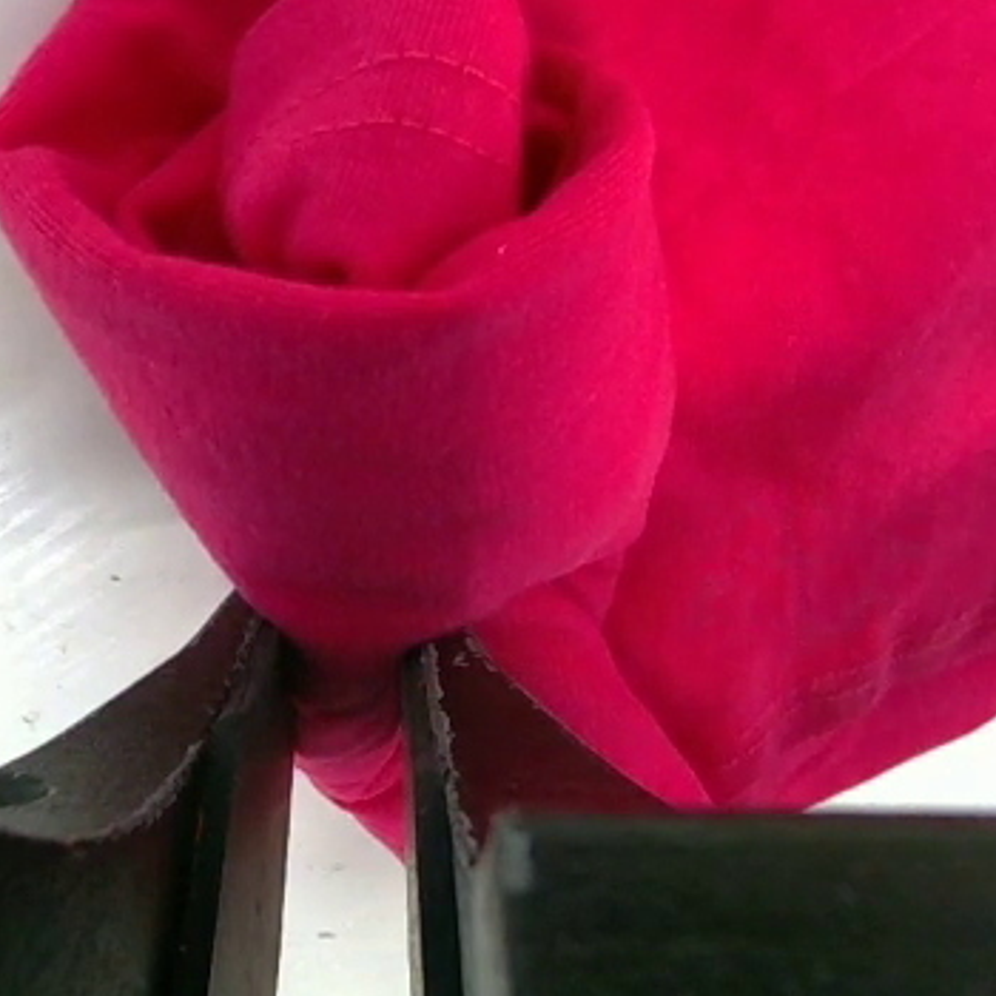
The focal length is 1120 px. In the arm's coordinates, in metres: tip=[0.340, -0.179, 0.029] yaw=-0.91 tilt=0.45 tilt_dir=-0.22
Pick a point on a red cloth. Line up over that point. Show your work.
Red cloth: pixel (684, 229)
Going straight down, the gripper lands at: (355, 589)
Gap right in the picture ~ 0.050 m
Gap up in the picture ~ 0.041 m
Picture right, in the arm's axes = (cos(yaw), sin(yaw)) = (cos(-0.91), sin(-0.91)) = (0.614, -0.790)
Picture up, in the arm's axes = (-sin(yaw), cos(yaw)) = (0.790, 0.614)
Move = gap right * picture right + gap up * picture up = 0.050 * (0.614, -0.790) + 0.041 * (0.790, 0.614) = (0.063, -0.014) m
Goal = tip + move = (0.340, -0.179) + (0.063, -0.014) = (0.403, -0.193) m
Length of the move = sqrt(0.063**2 + (-0.014)**2) = 0.065 m
Lined up before the move (within 0.02 m)? 0.065 >= 0.02, so no
